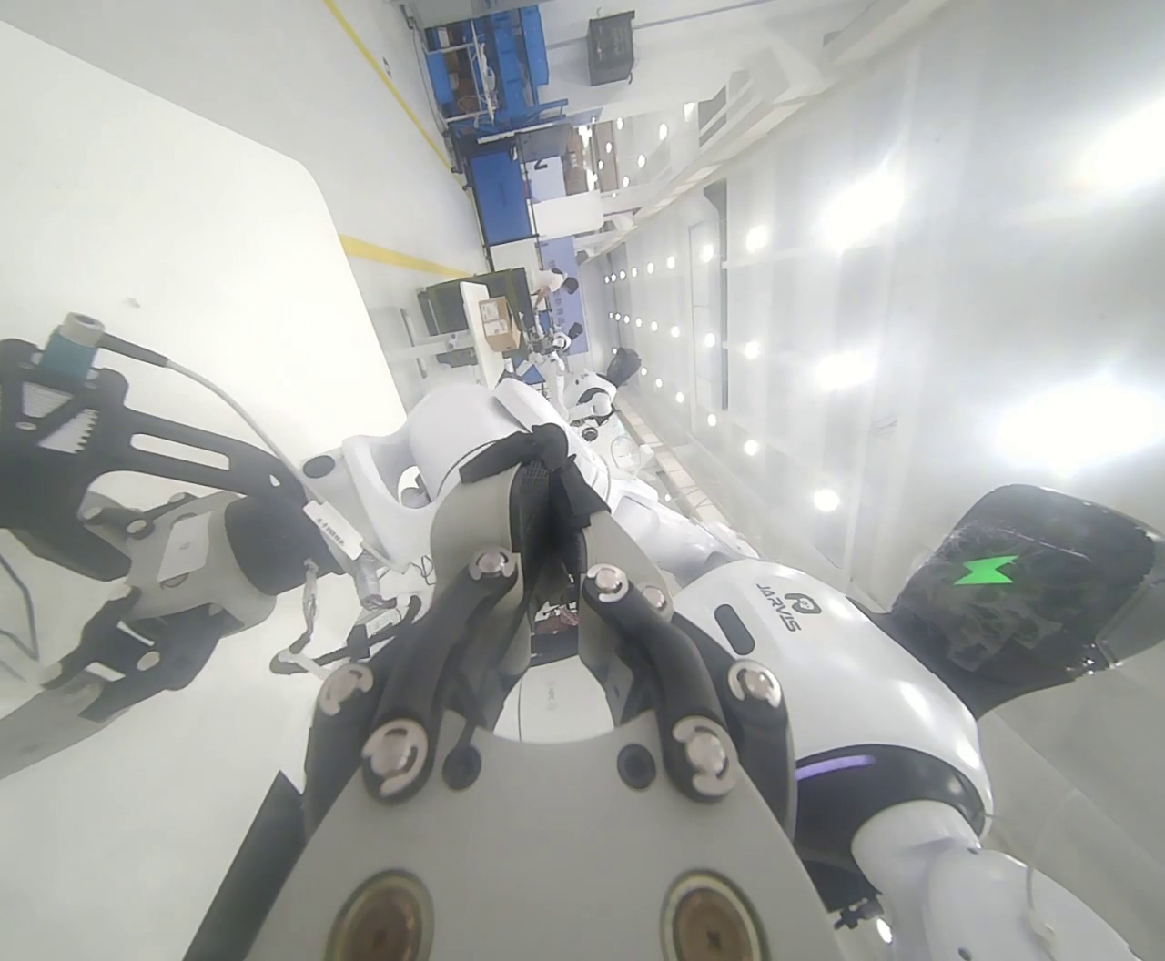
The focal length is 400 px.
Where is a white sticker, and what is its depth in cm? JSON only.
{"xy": [187, 545], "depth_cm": 20.1}
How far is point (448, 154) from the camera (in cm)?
503.1
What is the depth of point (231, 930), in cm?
33.4
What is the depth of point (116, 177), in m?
0.349
